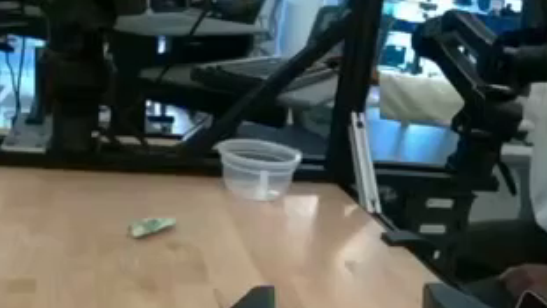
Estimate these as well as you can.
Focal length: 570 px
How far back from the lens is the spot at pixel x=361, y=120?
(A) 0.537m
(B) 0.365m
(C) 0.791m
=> C
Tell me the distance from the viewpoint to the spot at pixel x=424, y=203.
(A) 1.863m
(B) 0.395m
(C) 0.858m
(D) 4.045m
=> C
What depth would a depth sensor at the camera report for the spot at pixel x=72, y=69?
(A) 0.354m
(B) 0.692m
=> B
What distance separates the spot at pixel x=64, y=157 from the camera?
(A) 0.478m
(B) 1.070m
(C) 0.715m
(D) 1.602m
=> C
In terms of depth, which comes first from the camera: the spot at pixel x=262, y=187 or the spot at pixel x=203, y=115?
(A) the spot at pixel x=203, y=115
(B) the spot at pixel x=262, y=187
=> B
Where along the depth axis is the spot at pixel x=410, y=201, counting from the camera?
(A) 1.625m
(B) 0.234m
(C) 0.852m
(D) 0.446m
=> C
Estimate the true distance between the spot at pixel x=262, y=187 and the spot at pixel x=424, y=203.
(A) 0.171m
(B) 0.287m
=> B
